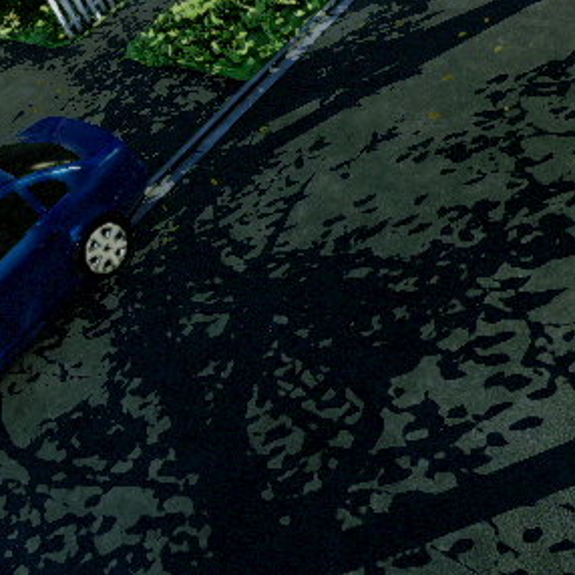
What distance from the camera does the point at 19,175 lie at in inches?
237

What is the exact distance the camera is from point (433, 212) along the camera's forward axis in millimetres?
5557

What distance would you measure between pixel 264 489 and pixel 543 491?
172cm

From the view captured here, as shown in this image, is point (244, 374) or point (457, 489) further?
point (244, 374)

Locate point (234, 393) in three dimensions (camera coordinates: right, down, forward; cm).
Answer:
(-43, 81, 493)

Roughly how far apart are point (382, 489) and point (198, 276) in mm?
2696

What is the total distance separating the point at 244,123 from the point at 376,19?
2194 mm

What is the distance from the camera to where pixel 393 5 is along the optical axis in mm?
8093

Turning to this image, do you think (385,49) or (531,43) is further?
(385,49)

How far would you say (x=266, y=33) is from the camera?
27.8ft

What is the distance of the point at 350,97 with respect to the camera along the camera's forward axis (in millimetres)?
7061

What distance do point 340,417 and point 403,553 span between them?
1.01 meters

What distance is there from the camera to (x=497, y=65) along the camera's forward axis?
6.63 meters

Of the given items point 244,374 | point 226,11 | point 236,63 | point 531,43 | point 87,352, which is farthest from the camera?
point 226,11

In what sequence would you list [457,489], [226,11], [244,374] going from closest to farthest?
[457,489], [244,374], [226,11]

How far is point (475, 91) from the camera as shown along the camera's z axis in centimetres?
646

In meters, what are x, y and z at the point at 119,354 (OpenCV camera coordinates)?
(-1.49, 0.59, 5.57)

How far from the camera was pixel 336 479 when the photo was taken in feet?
13.9

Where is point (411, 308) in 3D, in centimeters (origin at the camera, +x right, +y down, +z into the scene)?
(92, 16, 496)

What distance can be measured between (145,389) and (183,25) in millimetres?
6149

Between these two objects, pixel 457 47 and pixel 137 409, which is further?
pixel 457 47

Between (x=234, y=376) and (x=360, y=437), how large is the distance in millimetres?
1162

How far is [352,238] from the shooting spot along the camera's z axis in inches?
222
